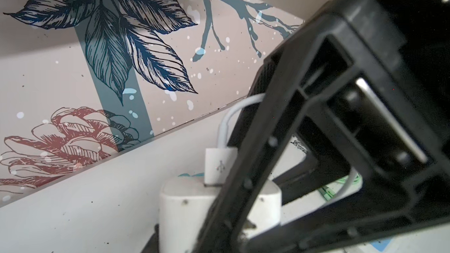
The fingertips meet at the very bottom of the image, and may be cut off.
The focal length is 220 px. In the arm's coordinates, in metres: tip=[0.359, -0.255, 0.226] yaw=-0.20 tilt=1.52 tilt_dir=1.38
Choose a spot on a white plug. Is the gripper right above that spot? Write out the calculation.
White plug: at (218, 165)
Where the gripper would land: (218, 241)
Gap right in the picture ~ 0.001 m
Gap up in the picture ~ 0.008 m
Picture right, in the arm's axes = (cos(yaw), sin(yaw)) = (cos(-0.20), sin(-0.20)) = (0.980, -0.199)
Picture up, in the arm's axes = (-sin(yaw), cos(yaw)) = (0.199, 0.980)
Move = gap right * picture right + gap up * picture up = 0.001 * (0.980, -0.199) + 0.008 * (0.199, 0.980) = (0.003, 0.008) m
Target = tip + move = (0.359, -0.255) + (0.003, 0.008) = (0.362, -0.247) m
Distance to move = sqrt(0.003**2 + 0.008**2) = 0.009 m
Lined up (within 0.02 m)? 0.009 < 0.02, so yes
